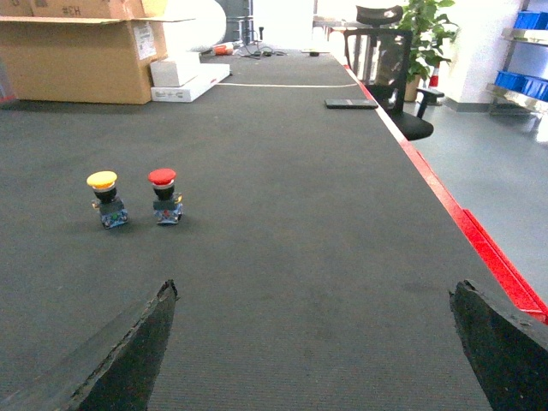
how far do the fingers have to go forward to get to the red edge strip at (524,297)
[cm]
22.5 cm
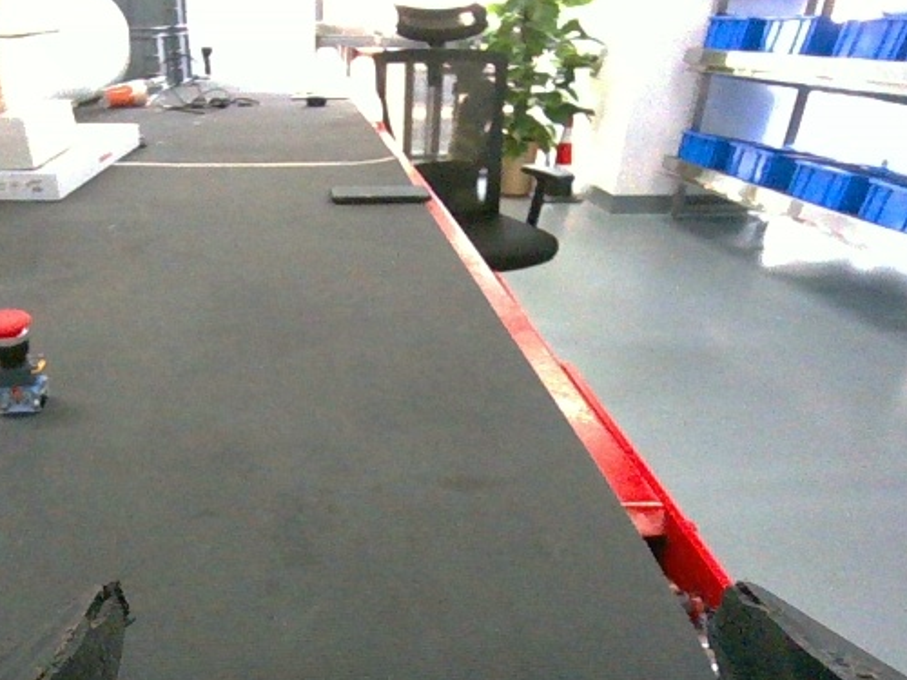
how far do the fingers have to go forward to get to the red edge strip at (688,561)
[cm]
29.1 cm
